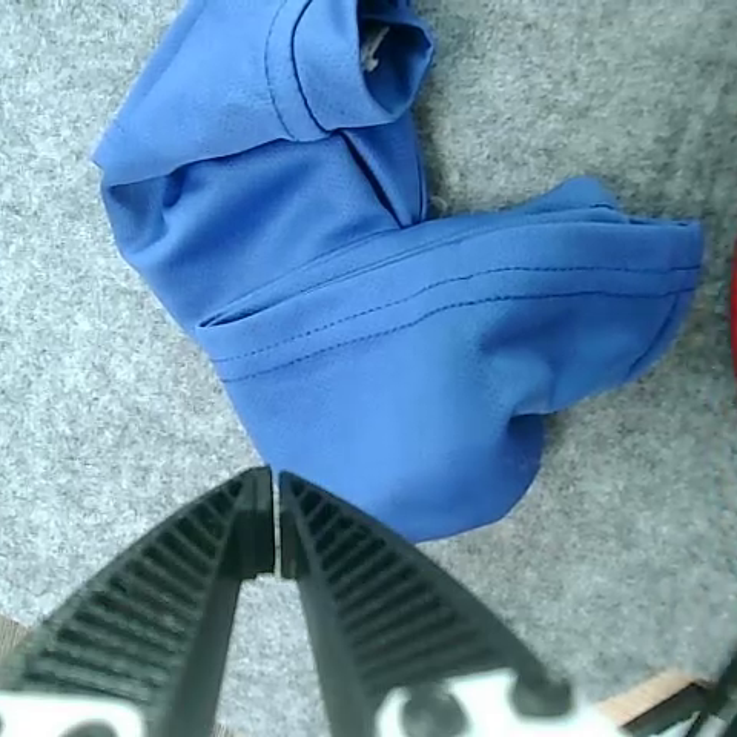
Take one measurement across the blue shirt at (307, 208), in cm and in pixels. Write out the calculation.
Physical size ≈ 16.6 cm
Opposite edges: (138, 79), (565, 406)
Size in pixels = √((565 − 138)² + (406 − 79)²) = 538 px
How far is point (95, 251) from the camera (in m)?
0.26
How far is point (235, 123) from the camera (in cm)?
18.1
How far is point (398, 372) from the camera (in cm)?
18.5
